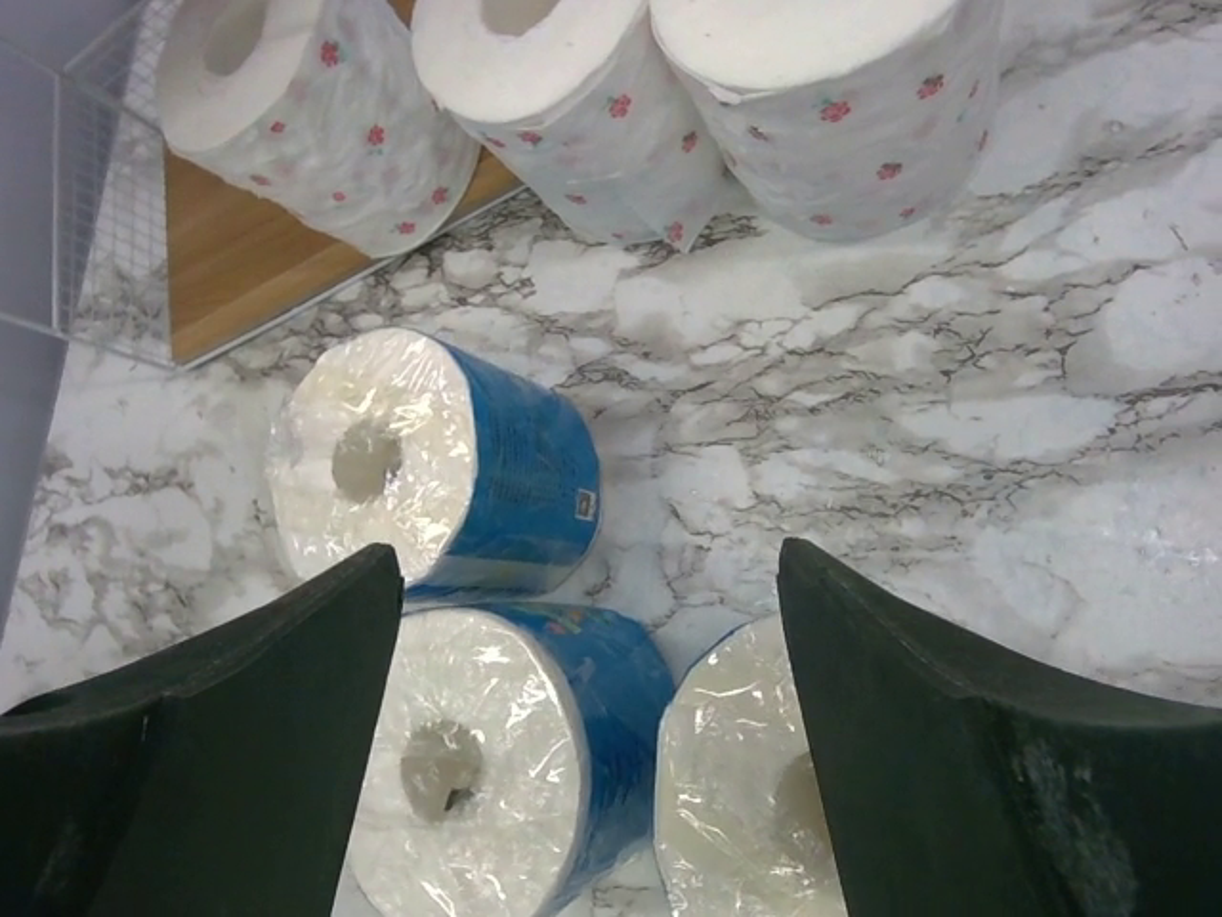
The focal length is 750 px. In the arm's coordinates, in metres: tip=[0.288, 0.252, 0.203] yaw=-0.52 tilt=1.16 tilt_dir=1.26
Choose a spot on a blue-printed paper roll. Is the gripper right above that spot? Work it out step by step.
Blue-printed paper roll: at (413, 447)
Going straight down, the gripper lands at: (800, 602)
Error right in the image ~ -0.117 m
Error up in the image ~ 0.056 m
Image right, in the arm's axes = (cos(yaw), sin(yaw)) = (cos(-0.52), sin(-0.52)) = (0.868, -0.497)
Image up, in the arm's axes = (-sin(yaw), cos(yaw)) = (0.497, 0.868)
Move = error right * image right + error up * image up = -0.117 * (0.868, -0.497) + 0.056 * (0.497, 0.868) = (-0.074, 0.107) m
Goal = tip + move = (0.288, 0.252) + (-0.074, 0.107) = (0.214, 0.359) m
Length of the move = sqrt((-0.074)**2 + 0.107**2) = 0.130 m
Lined up (within 0.02 m)? 0.130 >= 0.02, so no
